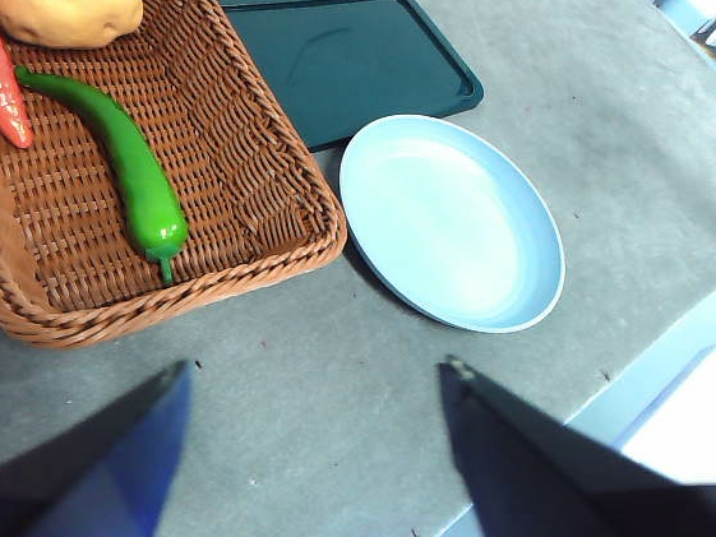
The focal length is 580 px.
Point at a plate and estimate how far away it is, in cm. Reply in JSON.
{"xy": [451, 223], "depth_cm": 47.1}
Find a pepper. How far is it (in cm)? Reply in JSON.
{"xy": [158, 227], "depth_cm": 31.7}
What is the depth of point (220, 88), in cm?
40.0
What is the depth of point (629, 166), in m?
0.625
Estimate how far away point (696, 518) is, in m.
0.056
